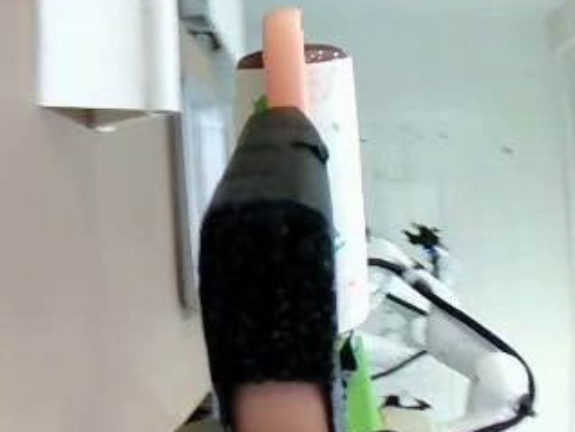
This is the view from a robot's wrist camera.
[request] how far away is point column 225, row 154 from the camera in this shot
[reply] Roughly 1277 millimeters from the viewpoint.
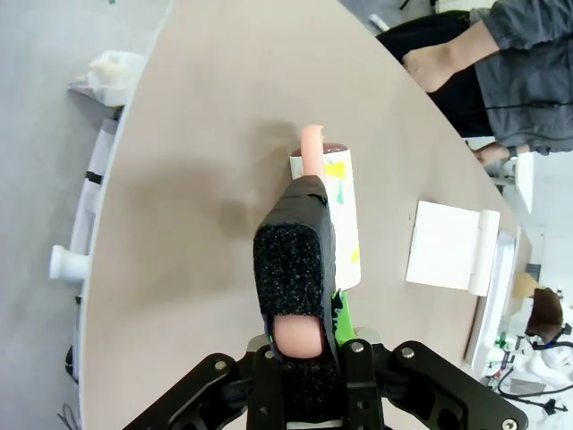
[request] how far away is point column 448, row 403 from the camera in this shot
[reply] Roughly 79 millimeters from the viewpoint.
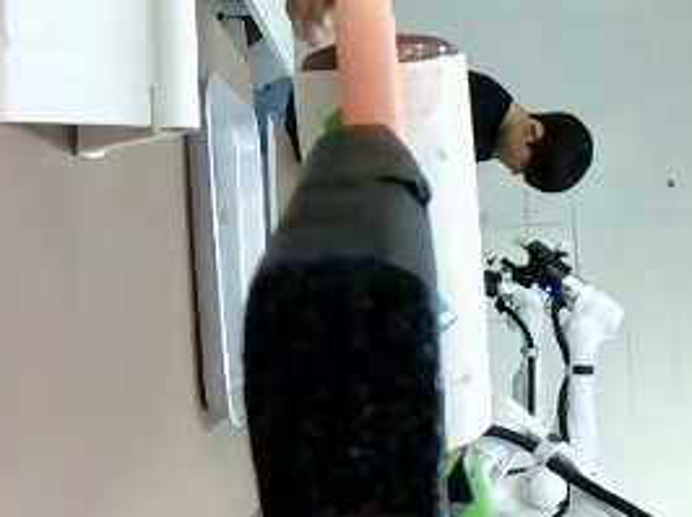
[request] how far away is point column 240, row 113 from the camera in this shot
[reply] Roughly 1172 millimeters from the viewpoint.
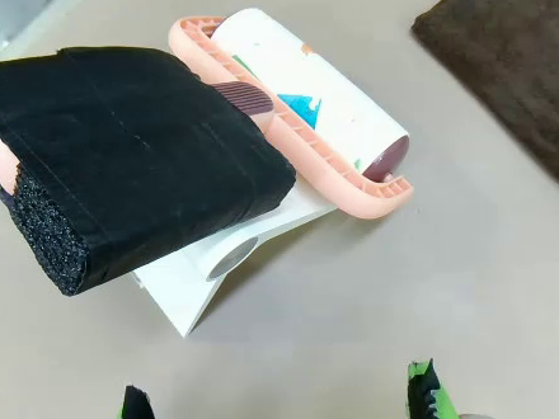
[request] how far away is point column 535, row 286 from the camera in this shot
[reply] Roughly 227 millimeters from the viewpoint.
